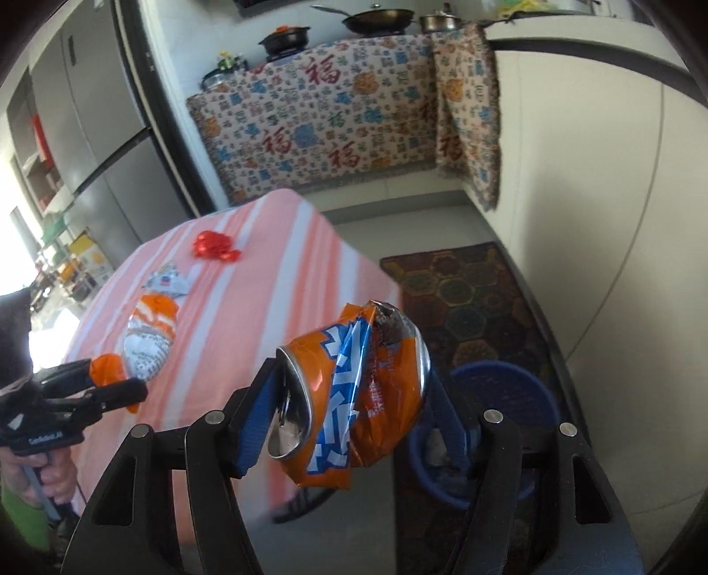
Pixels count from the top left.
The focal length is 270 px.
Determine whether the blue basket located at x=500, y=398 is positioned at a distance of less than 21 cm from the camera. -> No
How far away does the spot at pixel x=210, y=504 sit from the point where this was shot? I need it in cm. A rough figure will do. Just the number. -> 4
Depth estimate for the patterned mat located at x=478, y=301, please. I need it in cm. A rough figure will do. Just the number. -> 80
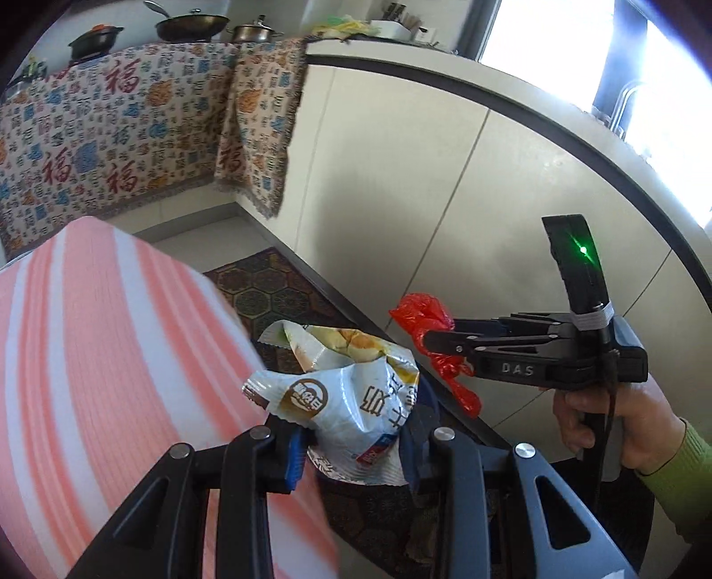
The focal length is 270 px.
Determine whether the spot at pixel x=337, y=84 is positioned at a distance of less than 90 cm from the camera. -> Yes
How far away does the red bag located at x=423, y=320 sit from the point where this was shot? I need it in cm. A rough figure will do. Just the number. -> 22
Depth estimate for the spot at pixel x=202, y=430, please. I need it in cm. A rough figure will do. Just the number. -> 16
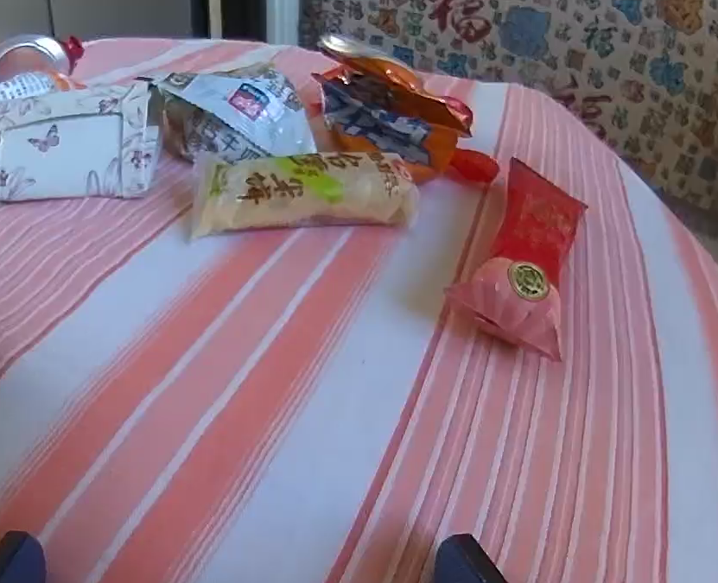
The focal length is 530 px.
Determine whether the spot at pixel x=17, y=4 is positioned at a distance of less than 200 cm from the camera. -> Yes
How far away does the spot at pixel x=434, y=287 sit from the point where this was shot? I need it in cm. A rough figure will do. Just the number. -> 20
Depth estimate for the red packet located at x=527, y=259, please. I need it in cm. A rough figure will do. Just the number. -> 18
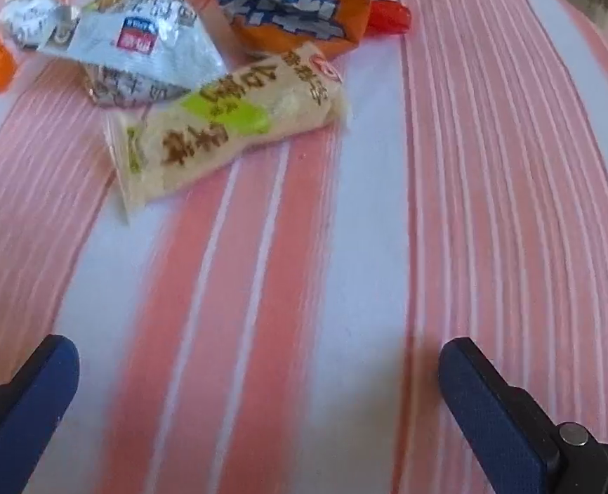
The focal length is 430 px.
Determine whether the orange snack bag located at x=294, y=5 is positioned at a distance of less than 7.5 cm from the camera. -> No
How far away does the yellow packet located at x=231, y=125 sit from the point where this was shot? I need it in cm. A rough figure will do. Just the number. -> 14
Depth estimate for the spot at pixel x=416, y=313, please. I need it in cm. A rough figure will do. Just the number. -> 13
